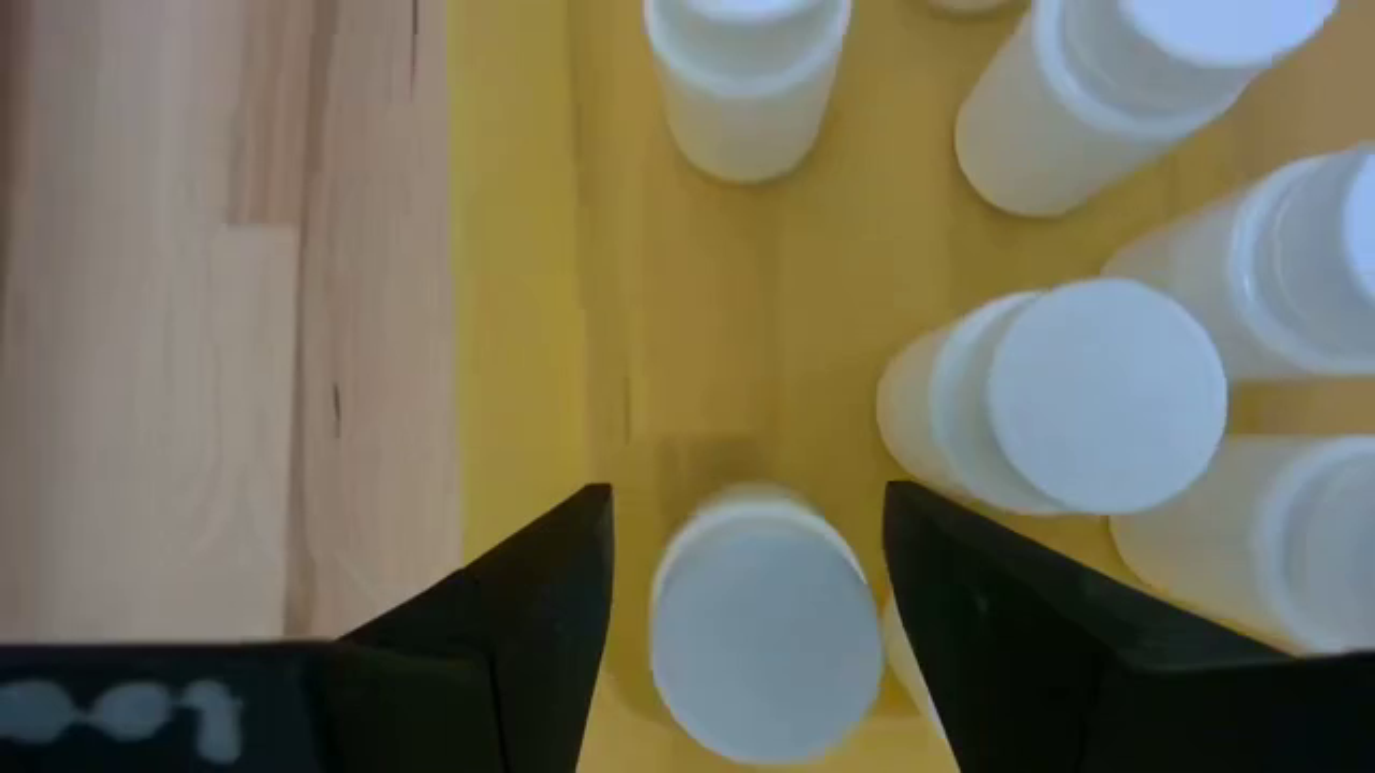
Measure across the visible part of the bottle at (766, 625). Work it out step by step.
True size ≈ 3.4 cm
Edge pixels: (649, 625), (877, 625)
Size in pixels = 877 - 649 = 228 px
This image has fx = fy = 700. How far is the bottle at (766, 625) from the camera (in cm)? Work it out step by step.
Depth = focal length · true size / size in pixels = 700 · 3.4 / 228 = 10.4 cm
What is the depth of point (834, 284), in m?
0.178
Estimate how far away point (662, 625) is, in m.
0.106
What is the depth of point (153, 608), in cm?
18.6
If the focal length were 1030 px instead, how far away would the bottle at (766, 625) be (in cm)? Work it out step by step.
Depth = focal length · true size / size in pixels = 1030 · 3.4 / 228 = 15.4 cm
